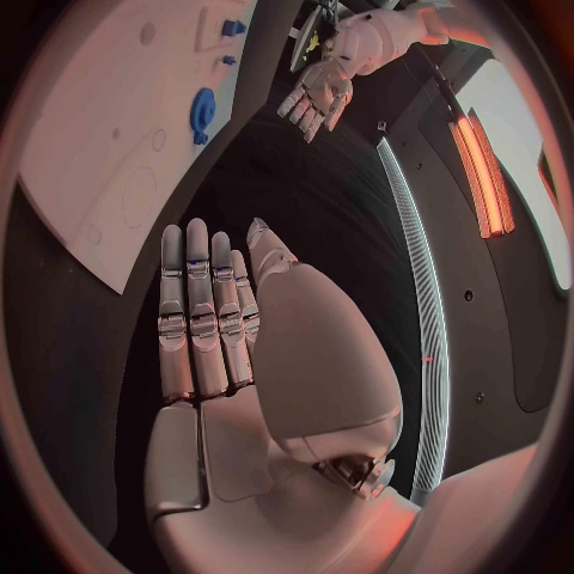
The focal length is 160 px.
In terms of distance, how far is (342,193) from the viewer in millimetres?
1131

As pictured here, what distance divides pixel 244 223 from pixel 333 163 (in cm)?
107.5

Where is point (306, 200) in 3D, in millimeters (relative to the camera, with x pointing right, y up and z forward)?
(147, 417, 920)

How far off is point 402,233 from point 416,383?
3.958 feet

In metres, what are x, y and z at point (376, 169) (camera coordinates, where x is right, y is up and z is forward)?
(1.277, 1.282, 1.769)

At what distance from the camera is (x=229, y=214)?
2.197 ft

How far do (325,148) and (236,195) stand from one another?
1115 mm

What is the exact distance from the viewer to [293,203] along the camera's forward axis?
34.04 inches

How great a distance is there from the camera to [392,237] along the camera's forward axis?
1279 mm

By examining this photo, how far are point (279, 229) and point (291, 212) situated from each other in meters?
0.136

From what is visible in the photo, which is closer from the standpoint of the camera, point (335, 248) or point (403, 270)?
point (335, 248)

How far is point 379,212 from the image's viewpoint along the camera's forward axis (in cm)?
132.2

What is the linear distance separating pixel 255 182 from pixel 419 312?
1.466 metres

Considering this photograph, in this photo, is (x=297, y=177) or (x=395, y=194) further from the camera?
(x=395, y=194)

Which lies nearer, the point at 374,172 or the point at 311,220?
the point at 311,220

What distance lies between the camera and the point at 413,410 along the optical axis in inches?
29.62

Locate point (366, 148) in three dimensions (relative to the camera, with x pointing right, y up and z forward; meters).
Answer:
(1.296, 1.699, 1.952)

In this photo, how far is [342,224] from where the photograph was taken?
990 millimetres

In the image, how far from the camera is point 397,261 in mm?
1175

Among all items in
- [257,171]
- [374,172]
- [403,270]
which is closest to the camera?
[257,171]

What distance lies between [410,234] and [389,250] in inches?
23.11

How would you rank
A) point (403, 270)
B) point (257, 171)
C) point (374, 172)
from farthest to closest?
point (374, 172)
point (403, 270)
point (257, 171)

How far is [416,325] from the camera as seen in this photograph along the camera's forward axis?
102.5cm
